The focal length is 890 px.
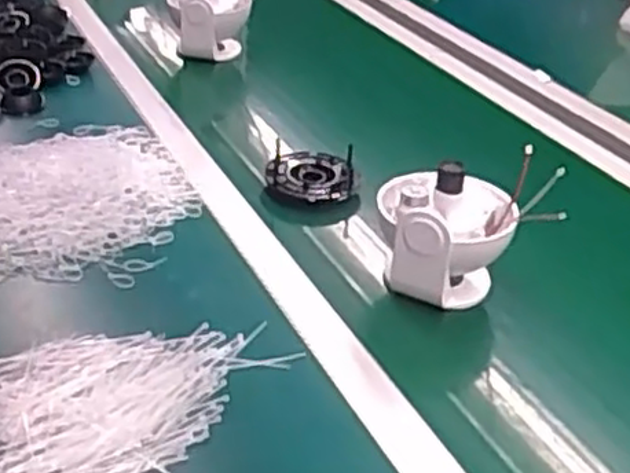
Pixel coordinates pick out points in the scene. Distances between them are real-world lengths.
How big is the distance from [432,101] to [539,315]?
493 millimetres

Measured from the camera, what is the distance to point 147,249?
0.804 metres

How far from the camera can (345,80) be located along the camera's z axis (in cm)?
122.6

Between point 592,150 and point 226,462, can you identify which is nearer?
point 226,462

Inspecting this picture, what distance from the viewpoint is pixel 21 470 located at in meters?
0.586

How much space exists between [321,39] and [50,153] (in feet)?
1.542

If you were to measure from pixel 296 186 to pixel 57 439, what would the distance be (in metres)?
0.396

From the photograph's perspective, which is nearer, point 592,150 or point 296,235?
point 296,235

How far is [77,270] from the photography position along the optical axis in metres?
0.777

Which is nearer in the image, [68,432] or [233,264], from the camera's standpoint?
[68,432]

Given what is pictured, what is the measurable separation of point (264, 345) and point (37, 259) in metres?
0.226

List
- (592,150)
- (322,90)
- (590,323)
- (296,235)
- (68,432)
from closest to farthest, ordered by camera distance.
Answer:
1. (68,432)
2. (590,323)
3. (296,235)
4. (592,150)
5. (322,90)

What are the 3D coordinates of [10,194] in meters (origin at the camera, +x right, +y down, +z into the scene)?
(-0.292, -0.039, 0.836)

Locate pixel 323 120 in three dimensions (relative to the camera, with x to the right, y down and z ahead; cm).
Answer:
(1.2, -16.1, 123.1)

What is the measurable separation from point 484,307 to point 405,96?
0.493m

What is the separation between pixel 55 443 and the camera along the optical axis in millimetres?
605

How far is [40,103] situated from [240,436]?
0.560m

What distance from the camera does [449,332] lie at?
30.38 inches

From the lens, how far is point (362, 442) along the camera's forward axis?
2.115 feet

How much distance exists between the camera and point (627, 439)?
0.734 meters

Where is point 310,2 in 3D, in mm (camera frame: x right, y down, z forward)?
(-6, -330, 1232)

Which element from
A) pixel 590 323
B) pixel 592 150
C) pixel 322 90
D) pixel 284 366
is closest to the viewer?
pixel 284 366

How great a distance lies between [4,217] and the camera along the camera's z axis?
814 millimetres
